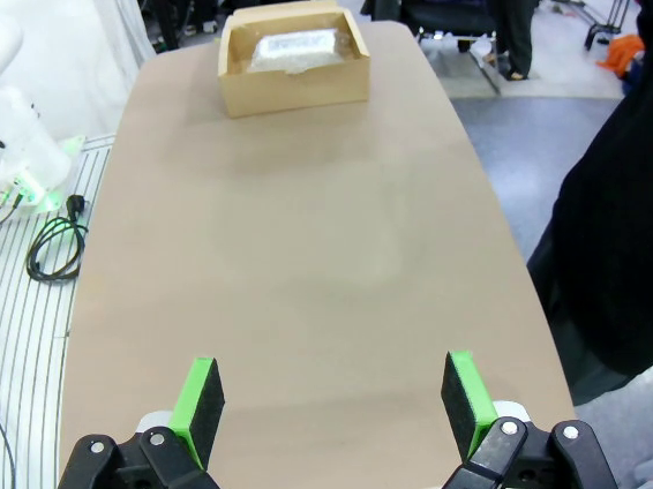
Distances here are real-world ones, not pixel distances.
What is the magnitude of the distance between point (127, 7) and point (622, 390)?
2.745m

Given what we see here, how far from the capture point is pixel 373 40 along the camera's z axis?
2.644 ft

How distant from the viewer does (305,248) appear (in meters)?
0.528

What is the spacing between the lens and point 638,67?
81.30 inches

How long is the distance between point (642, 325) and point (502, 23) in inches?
87.00

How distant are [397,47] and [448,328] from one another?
0.592 meters

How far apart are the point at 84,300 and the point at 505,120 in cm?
208.3

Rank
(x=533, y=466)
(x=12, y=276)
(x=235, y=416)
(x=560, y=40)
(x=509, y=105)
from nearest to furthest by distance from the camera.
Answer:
(x=533, y=466) < (x=235, y=416) < (x=12, y=276) < (x=509, y=105) < (x=560, y=40)

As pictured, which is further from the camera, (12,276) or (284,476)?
(12,276)

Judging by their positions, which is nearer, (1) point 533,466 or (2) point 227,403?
(1) point 533,466

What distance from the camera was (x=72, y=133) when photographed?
188.4cm

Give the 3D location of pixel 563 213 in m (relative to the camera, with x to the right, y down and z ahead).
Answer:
(0.376, -0.049, 0.596)

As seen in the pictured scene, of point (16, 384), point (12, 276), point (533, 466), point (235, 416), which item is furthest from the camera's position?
point (12, 276)

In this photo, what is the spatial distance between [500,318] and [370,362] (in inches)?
6.33

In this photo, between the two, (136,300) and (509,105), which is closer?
(136,300)

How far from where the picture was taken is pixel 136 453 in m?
0.096

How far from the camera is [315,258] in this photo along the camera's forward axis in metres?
0.520

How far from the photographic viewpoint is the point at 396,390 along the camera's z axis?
1.385 feet

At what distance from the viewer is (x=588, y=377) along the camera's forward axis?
59.4 cm

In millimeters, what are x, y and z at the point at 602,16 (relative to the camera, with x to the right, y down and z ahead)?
(2434, -2012, 2745)

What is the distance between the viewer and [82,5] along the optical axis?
1.340 m

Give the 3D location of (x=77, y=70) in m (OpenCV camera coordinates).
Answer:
(-1.154, -0.808, 1.603)

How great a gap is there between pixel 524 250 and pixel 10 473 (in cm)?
173.1
